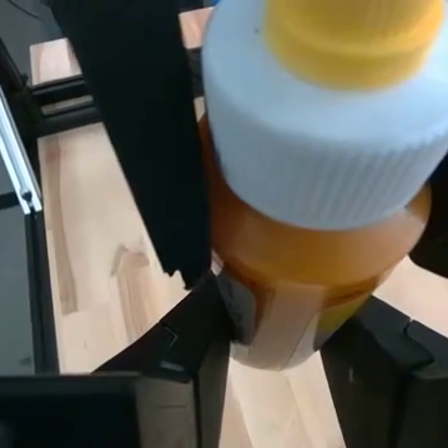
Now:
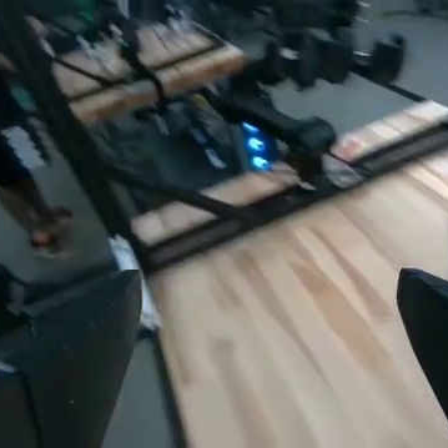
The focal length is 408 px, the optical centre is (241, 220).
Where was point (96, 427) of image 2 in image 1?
on the gripper
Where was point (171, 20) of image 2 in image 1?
out of view
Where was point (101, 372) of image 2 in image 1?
on the gripper
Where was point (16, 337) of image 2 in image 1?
on the gripper
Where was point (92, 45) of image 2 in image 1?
out of view
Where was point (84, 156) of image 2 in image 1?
out of view
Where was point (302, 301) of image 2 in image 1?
hidden
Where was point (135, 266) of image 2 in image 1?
[8, 117]
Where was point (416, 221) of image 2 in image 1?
hidden
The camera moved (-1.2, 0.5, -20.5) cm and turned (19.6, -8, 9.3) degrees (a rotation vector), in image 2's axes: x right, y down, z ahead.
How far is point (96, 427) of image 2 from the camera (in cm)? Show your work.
Same point in image 1: it moves with the camera, so can't triangulate
Depth by eye ≈ 8.0 cm
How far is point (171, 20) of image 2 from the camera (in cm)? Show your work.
Same point in image 1: out of view, so can't triangulate
Depth by eye ≈ 213.4 cm
